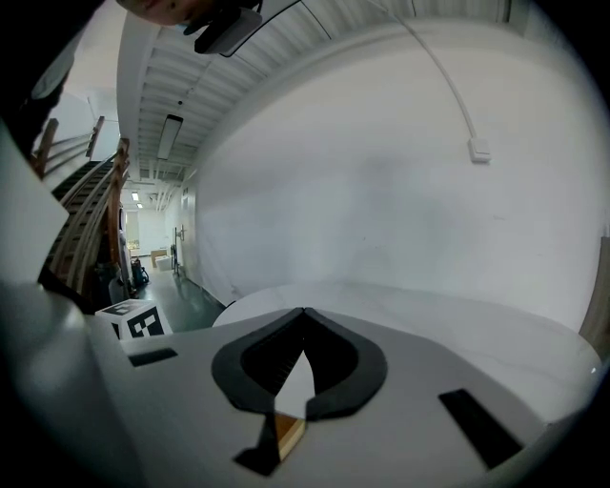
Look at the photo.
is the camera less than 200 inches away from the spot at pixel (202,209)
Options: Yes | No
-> Yes
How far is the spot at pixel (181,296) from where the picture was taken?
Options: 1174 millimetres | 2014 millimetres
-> 2014 millimetres
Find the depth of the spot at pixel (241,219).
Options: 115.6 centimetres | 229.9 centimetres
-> 115.6 centimetres
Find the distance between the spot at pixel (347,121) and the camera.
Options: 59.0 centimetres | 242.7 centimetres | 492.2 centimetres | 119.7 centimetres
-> 59.0 centimetres
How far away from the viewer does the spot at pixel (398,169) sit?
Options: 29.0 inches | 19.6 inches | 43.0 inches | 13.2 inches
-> 19.6 inches
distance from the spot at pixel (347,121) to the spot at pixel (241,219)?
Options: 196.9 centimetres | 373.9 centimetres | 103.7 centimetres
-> 103.7 centimetres
